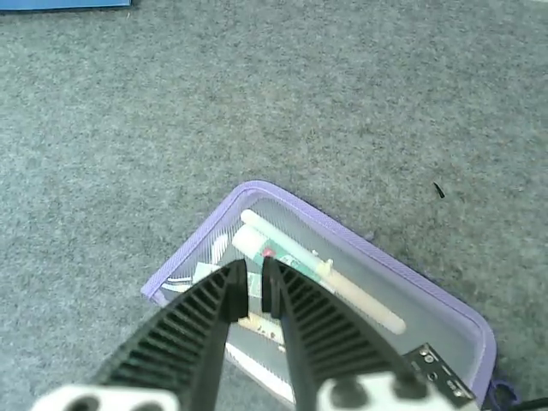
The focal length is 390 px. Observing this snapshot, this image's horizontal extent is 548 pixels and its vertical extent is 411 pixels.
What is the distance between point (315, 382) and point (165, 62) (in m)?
0.35

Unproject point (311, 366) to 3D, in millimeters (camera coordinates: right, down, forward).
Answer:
(10, 36, 85)

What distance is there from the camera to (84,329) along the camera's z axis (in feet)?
0.91

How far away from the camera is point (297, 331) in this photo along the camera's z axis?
9.8 cm

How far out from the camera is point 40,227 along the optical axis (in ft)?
0.99

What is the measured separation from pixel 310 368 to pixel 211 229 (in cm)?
20.5

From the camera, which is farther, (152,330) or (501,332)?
(501,332)

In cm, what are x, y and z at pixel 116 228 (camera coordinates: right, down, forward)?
(-11.7, 2.0, 30.5)

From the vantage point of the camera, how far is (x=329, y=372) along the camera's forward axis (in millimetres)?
83

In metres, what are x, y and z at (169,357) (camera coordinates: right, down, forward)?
(-0.022, 0.036, 0.090)

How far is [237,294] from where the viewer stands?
0.12 meters

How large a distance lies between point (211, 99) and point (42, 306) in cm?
21.7

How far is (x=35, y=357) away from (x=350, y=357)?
26.4cm

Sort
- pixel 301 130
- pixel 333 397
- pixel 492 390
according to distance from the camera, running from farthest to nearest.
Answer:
pixel 301 130
pixel 492 390
pixel 333 397

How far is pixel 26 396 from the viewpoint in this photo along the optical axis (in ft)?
0.85

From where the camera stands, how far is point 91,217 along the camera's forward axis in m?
0.31

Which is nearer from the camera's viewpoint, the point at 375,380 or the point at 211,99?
the point at 375,380

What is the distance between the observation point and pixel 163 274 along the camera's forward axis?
27.3cm

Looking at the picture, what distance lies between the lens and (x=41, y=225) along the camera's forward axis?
302mm

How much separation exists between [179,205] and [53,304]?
114 millimetres

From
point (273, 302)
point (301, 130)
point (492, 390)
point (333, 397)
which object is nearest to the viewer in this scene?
point (333, 397)

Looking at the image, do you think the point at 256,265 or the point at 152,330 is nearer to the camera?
the point at 152,330

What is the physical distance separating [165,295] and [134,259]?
47 mm
